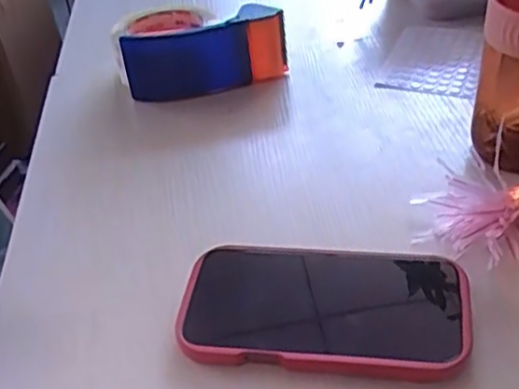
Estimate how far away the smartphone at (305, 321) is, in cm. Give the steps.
Edge pixels: (180, 300), (472, 323)
Actual span across the line of sight ≈ 17.2 cm
Span in the image = sqrt((472 - 180)^2 + (323 - 300)^2) = 293 px
Focal length ≈ 660 px
Depth = focal length * actual span / span in the image = 660 * 17.2 / 293 = 38.7 cm
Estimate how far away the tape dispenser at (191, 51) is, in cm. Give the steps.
Edge pixels: (116, 58), (286, 43)
Actual span across the line of sight ≈ 15.8 cm
Span in the image = sqrt((286 - 116)^2 + (58 - 43)^2) = 171 px
Depth = focal length * actual span / span in the image = 660 * 15.8 / 171 = 61.0 cm
